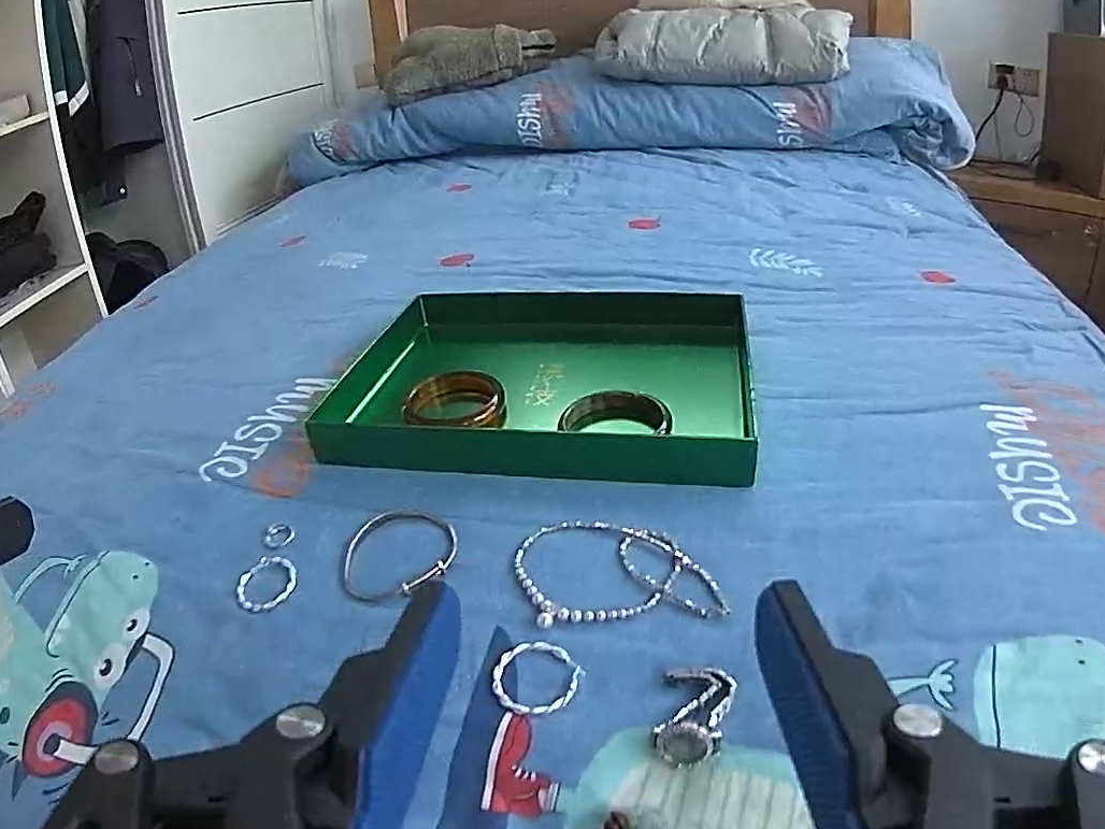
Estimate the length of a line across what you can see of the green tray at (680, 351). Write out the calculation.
Physical size ≈ 31.3 cm
Opposite edges: (345, 373), (751, 391)
Apparent size = sqrt((751 - 345)^2 + (391 - 373)^2) = 406 px
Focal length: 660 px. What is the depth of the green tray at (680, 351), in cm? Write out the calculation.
Depth = focal length * physical size / apparent size = 660 * 31.3 / 406 = 50.9 cm
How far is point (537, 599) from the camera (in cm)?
32.5
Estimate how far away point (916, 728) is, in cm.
7.0
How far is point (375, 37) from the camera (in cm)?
170.4
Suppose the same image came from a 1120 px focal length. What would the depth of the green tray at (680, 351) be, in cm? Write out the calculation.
Depth = focal length * physical size / apparent size = 1120 * 31.3 / 406 = 86.3 cm
